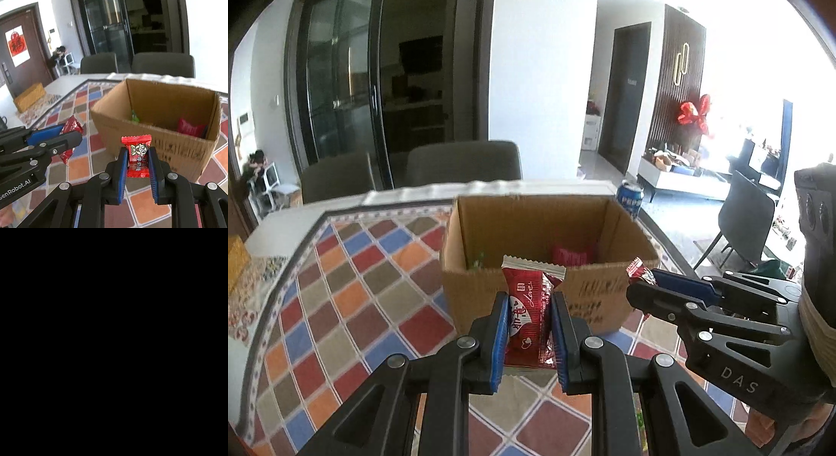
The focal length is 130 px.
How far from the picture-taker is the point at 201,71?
43.29 inches

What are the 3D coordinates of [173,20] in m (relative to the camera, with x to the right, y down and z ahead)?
(0.601, -1.040, 1.085)

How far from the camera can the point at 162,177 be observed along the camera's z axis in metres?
0.072

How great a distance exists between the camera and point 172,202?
0.190 ft

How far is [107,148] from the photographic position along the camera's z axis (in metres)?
0.323

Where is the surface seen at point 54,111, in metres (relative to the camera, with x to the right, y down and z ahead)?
(-0.309, -0.012, 0.638)

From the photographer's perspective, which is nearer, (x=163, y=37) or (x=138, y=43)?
(x=163, y=37)

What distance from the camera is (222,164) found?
0.713 feet

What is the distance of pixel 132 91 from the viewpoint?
13.79 inches

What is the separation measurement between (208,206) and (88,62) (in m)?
1.135

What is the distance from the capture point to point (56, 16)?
171.2cm

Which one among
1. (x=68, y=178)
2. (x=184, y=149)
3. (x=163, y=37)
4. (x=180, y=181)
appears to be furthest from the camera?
(x=163, y=37)

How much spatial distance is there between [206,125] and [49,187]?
1.488 ft

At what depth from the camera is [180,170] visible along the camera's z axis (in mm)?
199

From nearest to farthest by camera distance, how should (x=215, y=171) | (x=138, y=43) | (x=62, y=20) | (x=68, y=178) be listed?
1. (x=215, y=171)
2. (x=68, y=178)
3. (x=62, y=20)
4. (x=138, y=43)

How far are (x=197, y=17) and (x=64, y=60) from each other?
1992 millimetres

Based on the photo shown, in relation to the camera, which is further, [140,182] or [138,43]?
[138,43]

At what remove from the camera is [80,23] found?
164.4cm

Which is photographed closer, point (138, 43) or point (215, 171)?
point (215, 171)

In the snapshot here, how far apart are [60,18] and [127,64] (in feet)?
4.795

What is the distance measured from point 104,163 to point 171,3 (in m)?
1.582

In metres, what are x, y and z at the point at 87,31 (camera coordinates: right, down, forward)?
(-0.463, -1.249, 1.726)

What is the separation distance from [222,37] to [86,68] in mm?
1275
